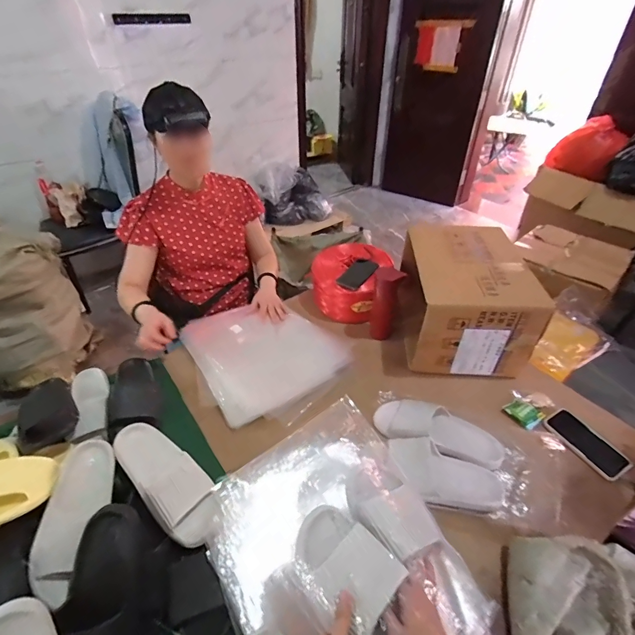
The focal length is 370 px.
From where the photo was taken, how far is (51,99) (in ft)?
5.839

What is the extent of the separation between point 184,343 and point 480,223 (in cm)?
234.9

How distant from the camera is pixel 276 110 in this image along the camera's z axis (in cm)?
234.1

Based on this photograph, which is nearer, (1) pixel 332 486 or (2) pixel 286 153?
(1) pixel 332 486

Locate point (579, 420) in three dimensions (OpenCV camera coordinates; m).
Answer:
(0.603, 0.237, 0.839)

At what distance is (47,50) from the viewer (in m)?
1.684

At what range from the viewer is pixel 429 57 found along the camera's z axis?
2.254m

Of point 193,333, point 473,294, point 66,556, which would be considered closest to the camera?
point 66,556

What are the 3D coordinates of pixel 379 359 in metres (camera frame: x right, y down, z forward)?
(0.164, 0.112, 0.970)

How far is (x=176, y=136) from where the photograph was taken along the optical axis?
975 millimetres

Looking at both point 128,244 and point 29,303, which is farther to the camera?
point 29,303

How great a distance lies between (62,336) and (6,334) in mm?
218

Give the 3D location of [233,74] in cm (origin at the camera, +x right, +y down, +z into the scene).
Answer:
(-49.2, -142.8, 214.1)

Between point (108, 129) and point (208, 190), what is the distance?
102.4 cm

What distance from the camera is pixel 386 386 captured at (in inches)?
36.36

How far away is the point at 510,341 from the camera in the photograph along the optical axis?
2.806 feet

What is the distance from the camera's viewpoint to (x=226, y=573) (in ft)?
1.904

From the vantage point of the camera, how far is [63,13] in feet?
5.336

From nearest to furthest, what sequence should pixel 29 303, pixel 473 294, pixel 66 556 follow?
pixel 66 556 < pixel 473 294 < pixel 29 303

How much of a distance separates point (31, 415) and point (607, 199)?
2.395m

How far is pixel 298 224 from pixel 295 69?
909 millimetres

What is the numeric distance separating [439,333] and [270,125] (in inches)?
82.52

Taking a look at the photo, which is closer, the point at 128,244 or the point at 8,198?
the point at 128,244
